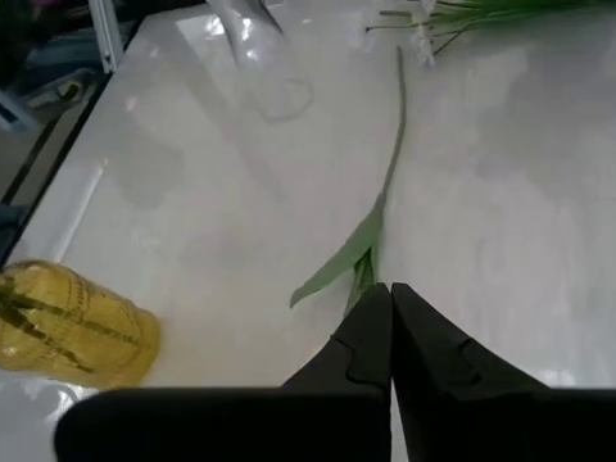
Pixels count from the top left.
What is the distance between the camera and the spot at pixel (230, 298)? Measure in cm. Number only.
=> 31.5
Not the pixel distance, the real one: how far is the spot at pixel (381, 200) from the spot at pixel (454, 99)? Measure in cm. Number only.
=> 11.3
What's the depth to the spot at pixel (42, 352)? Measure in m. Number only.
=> 0.239
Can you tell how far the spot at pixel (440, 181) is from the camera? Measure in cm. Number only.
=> 30.1
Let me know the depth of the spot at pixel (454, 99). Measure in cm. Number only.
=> 33.5
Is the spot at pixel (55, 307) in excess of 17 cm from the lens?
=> Yes.
